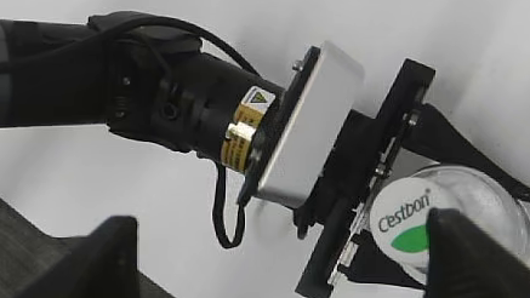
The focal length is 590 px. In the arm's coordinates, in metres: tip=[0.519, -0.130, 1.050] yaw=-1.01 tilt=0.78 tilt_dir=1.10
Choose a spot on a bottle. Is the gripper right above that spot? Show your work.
Bottle: pixel (491, 212)
Where the gripper would land: (410, 262)
Gap right in the image ≈ 0.023 m
Gap up in the image ≈ 0.021 m
Image right, in the arm's axes = (cos(yaw), sin(yaw)) = (cos(-1.01), sin(-1.01)) = (0.532, -0.847)
Image up, in the arm's axes = (-sin(yaw), cos(yaw)) = (0.847, 0.532)
Move = gap right * image right + gap up * image up = 0.023 * (0.532, -0.847) + 0.021 * (0.847, 0.532) = (0.030, -0.008) m
New position = tip + move = (0.519, -0.130) + (0.030, -0.008) = (0.549, -0.138) m
Distance to move = sqrt(0.030^2 + (-0.008)^2) = 0.031 m
Lined up (within 0.02 m)? 0.031 >= 0.02, so no
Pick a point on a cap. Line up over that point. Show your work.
Cap: pixel (409, 223)
Where the gripper would land: (410, 262)
Gap right in the image ≈ 0.000 m
Gap up in the image ≈ 0.014 m
Image right, in the arm's axes = (cos(yaw), sin(yaw)) = (cos(-1.01), sin(-1.01)) = (0.532, -0.847)
Image up, in the arm's axes = (-sin(yaw), cos(yaw)) = (0.847, 0.532)
Move = gap right * image right + gap up * image up = 0.000 * (0.532, -0.847) + 0.014 * (0.847, 0.532) = (0.012, 0.007) m
New position = tip + move = (0.519, -0.130) + (0.012, 0.007) = (0.531, -0.123) m
Distance to move = sqrt(0.012^2 + 0.007^2) = 0.014 m
Lined up before the move (within 0.02 m)? 0.014 < 0.02, so yes
